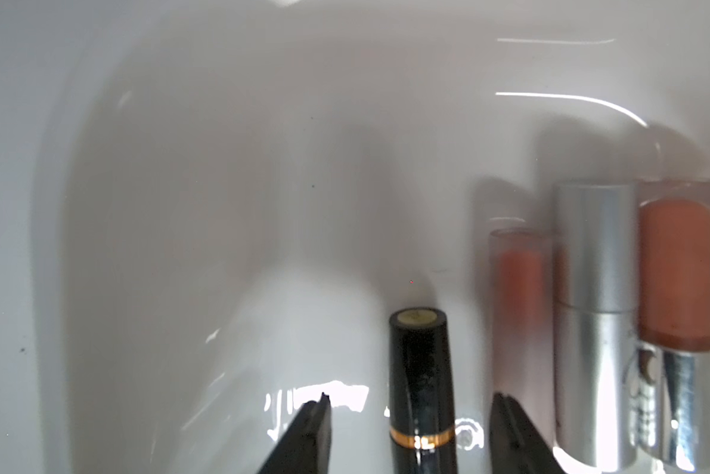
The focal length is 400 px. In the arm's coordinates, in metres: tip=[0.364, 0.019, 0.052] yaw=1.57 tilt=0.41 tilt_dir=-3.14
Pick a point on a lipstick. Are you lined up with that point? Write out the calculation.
Lipstick: pixel (424, 448)
Going straight down, the gripper lands at: (411, 374)
Offset right in the picture ≈ 0.004 m
Offset up in the picture ≈ -0.019 m
Picture right, in the arm's axes = (cos(yaw), sin(yaw)) = (cos(1.57), sin(1.57)) = (0.001, 1.000)
Picture up, in the arm's axes = (-sin(yaw), cos(yaw)) = (-1.000, 0.001)
Move = offset right × picture right + offset up × picture up = 0.004 × (0.001, 1.000) + (-0.019) × (-1.000, 0.001) = (0.019, 0.004) m
Goal = tip + move = (0.364, 0.019) + (0.019, 0.004) = (0.383, 0.023) m
Distance to move = √(0.019² + 0.004²) = 0.019 m
Lined up (within 0.02 m)? 0.019 < 0.02, so yes
